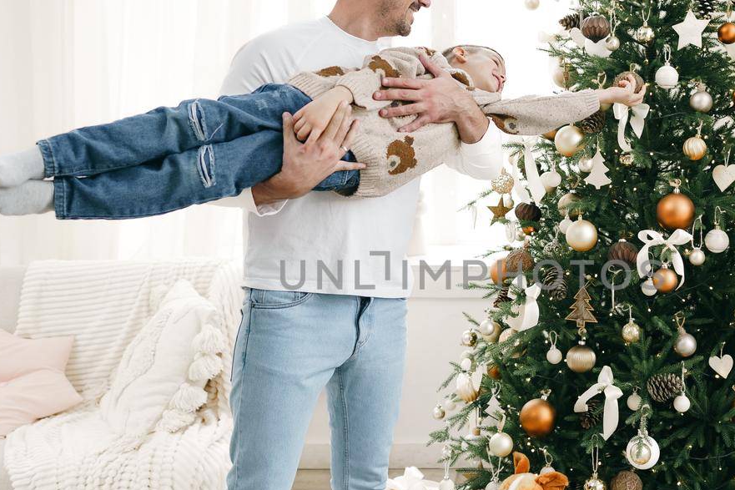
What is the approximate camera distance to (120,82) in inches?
133

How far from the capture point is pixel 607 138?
1.96 metres

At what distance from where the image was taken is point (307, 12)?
3.35 metres

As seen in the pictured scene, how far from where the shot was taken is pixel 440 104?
5.46 feet

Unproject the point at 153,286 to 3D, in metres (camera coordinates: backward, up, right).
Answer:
(-2.85, -0.13, -0.66)

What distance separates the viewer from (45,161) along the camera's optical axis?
1.34 meters

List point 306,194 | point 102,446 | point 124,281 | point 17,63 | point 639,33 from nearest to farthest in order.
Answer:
point 306,194, point 639,33, point 102,446, point 124,281, point 17,63

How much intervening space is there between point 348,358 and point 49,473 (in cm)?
99

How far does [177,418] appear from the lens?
2420 mm

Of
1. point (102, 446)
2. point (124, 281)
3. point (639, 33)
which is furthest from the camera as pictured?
point (124, 281)

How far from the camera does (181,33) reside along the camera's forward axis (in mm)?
3383

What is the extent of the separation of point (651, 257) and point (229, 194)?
930 millimetres

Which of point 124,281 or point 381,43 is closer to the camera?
point 381,43

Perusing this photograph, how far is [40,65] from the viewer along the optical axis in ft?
11.1

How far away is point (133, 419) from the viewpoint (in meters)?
2.43

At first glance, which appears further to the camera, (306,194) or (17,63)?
(17,63)

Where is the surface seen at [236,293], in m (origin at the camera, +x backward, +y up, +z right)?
(-2.71, -0.15, -0.39)

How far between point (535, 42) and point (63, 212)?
2.55 metres

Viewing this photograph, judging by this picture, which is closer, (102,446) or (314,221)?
(314,221)

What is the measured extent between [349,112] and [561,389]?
2.88ft

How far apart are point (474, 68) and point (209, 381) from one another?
1.27 metres

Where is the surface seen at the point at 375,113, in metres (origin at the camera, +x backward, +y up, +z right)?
(-1.62, 0.24, 0.02)

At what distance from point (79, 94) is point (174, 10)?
0.47 m
